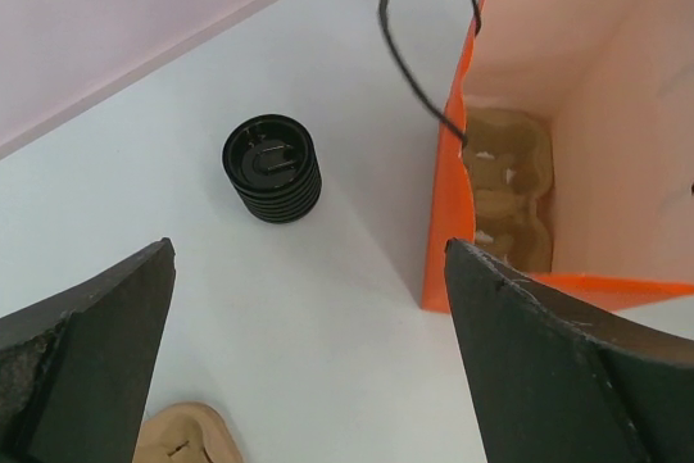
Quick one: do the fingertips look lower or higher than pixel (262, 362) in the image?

Higher.

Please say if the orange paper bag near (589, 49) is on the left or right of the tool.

Right.

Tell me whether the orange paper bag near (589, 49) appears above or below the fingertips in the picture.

Above.

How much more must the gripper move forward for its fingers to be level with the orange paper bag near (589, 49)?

10.2 in.

